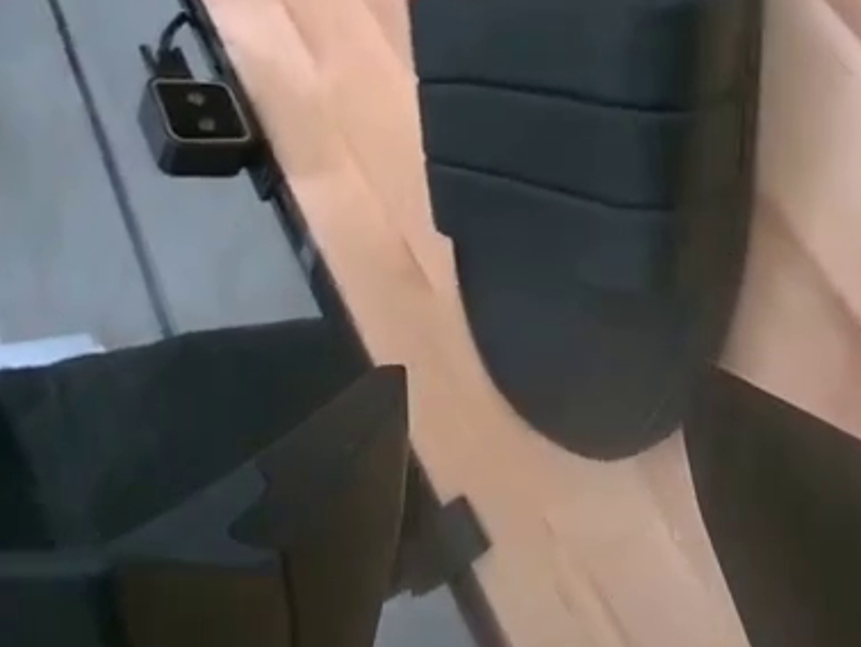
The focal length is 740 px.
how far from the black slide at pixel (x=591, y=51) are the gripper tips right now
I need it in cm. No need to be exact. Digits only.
10
